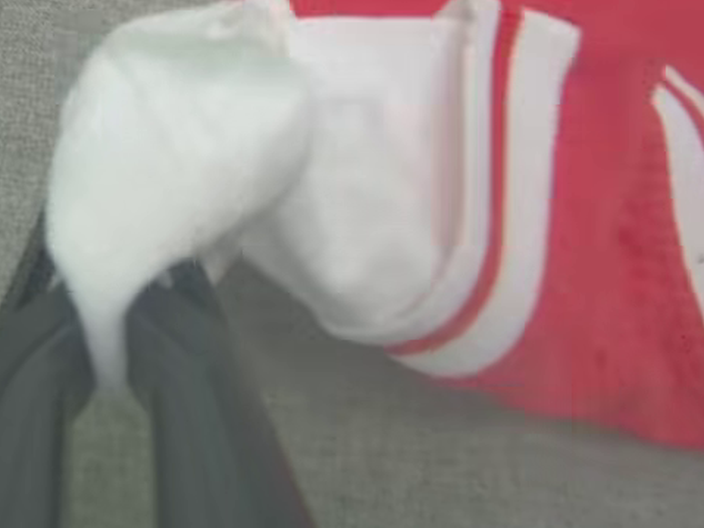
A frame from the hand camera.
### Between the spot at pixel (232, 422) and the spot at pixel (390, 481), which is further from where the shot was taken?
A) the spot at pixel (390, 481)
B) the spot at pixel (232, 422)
A) the spot at pixel (390, 481)

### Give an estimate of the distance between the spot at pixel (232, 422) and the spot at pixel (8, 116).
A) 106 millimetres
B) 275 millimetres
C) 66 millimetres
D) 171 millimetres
A) 106 millimetres

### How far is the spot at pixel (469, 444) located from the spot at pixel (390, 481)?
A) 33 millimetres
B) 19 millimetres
B) 19 millimetres

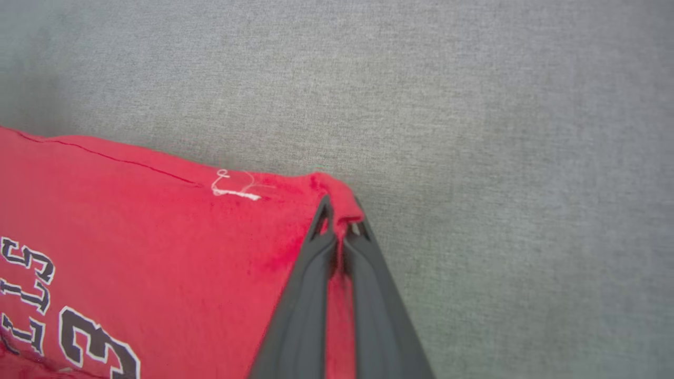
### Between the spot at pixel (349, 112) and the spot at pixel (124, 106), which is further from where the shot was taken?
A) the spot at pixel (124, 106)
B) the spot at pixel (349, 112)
A) the spot at pixel (124, 106)

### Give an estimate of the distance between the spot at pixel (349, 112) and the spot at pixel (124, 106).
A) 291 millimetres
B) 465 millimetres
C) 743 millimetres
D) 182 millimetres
D) 182 millimetres

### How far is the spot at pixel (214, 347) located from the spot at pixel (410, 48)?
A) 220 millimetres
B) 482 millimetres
A) 220 millimetres

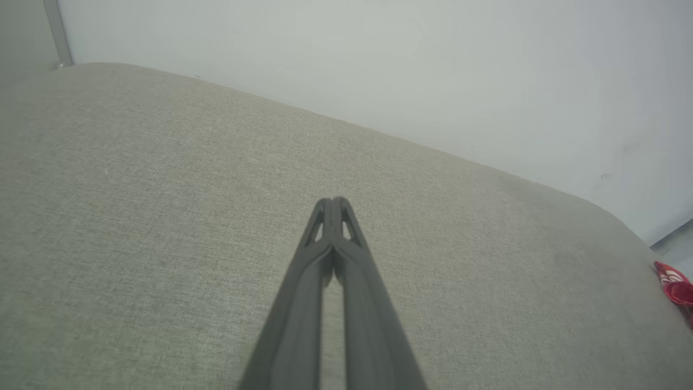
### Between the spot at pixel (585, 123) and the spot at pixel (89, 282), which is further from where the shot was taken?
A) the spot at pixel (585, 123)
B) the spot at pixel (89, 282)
A) the spot at pixel (585, 123)

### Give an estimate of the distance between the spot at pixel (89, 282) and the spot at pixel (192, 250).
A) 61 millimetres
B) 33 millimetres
A) 61 millimetres

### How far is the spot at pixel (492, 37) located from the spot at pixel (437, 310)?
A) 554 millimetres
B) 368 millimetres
A) 554 millimetres

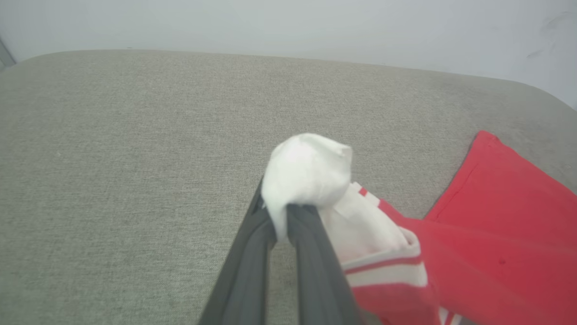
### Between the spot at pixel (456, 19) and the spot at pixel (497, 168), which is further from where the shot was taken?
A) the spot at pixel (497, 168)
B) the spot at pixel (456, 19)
B) the spot at pixel (456, 19)

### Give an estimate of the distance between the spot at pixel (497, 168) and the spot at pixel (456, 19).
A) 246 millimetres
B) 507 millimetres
B) 507 millimetres

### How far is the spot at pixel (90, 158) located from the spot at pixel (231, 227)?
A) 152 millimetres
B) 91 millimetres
A) 152 millimetres

